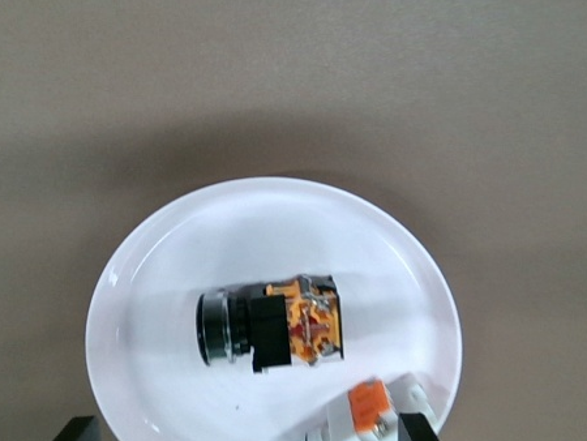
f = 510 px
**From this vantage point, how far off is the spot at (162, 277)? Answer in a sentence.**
I'd estimate 251mm.

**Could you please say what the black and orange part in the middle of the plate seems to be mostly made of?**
Mostly plastic

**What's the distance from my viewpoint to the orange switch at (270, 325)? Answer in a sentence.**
It's 227mm away.

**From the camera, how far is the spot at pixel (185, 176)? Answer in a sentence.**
It's about 244mm away.

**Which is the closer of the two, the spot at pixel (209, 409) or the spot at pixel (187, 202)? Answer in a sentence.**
The spot at pixel (187, 202) is closer.

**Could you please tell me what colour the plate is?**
The plate is white.

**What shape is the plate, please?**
Round

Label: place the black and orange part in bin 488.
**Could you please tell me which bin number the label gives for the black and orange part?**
Bin 488

